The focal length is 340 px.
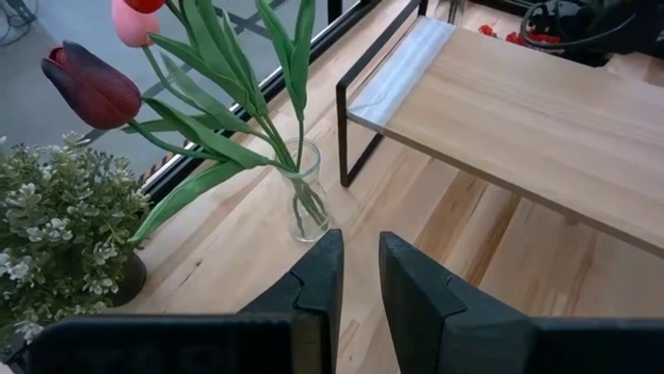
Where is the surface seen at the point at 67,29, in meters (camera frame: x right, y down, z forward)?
(-1.715, -1.031, 2.141)

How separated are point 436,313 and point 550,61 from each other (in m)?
0.422

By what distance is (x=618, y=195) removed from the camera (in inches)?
11.10

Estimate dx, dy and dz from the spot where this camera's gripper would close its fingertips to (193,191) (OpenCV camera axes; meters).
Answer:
(-0.111, -0.018, 0.132)

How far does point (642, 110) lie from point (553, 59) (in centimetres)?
10.1

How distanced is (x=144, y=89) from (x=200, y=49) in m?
1.890

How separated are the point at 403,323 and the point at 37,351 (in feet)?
0.218

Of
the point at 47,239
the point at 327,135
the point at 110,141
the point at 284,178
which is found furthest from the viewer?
the point at 110,141

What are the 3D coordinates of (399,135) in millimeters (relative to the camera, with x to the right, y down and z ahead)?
(64, -53, 329)

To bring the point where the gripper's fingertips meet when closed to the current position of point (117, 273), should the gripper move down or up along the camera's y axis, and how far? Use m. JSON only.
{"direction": "down", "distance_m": 0.052}

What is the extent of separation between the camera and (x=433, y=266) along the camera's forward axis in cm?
7.9

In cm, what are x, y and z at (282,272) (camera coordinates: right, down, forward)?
(-6.3, 10.1, 41.0)

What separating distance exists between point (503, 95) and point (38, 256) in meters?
0.431

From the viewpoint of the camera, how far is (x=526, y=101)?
0.344 metres

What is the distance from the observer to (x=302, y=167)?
346 mm

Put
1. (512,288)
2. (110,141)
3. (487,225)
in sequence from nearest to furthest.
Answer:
(512,288) → (487,225) → (110,141)

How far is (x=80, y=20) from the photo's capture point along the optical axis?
2193 millimetres

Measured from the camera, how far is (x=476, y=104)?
34.5 centimetres

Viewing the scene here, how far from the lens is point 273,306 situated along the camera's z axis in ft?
0.199

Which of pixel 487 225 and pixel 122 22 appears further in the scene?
pixel 487 225

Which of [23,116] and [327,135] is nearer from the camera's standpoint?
[327,135]

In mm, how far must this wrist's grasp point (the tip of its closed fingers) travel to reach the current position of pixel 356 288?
303

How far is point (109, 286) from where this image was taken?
0.277 metres

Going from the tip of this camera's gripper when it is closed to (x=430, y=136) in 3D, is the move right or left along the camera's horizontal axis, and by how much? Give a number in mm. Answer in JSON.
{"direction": "right", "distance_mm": 83}

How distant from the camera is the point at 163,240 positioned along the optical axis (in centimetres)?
43.8

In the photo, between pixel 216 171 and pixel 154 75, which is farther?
pixel 154 75

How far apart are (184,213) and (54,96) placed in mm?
1972
